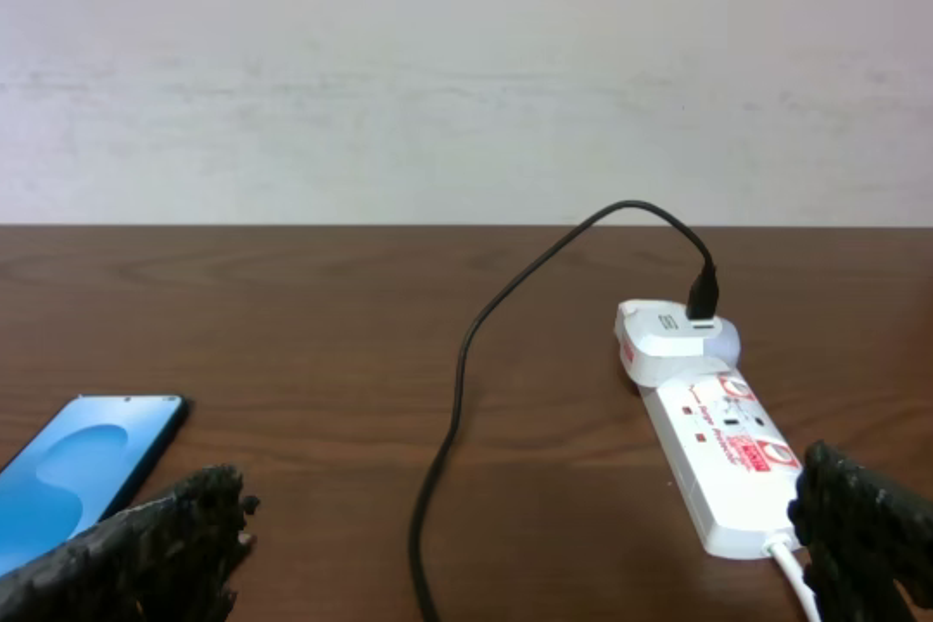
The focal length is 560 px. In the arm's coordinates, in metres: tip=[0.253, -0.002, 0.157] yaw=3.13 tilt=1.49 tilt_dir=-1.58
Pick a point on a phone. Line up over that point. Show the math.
Phone: pixel (69, 481)
Going straight down, the gripper lands: below the picture
Error right in the picture ≈ -0.230 m
Error up in the picture ≈ 0.146 m
Picture right, in the arm's axes = (cos(yaw), sin(yaw)) = (cos(3.13), sin(3.13)) = (-1.000, 0.012)
Picture up, in the arm's axes = (-sin(yaw), cos(yaw)) = (-0.012, -1.000)
Move = error right × picture right + error up × picture up = -0.230 × (-1.000, 0.012) + 0.146 × (-0.012, -1.000) = (0.228, -0.149) m
Target = tip + move = (0.253, -0.002) + (0.228, -0.149) = (0.481, -0.151) m
Distance to move = √(0.228² + (-0.149)²) = 0.272 m
Lined up already (within 0.02 m)? 0.272 ≥ 0.02, so no
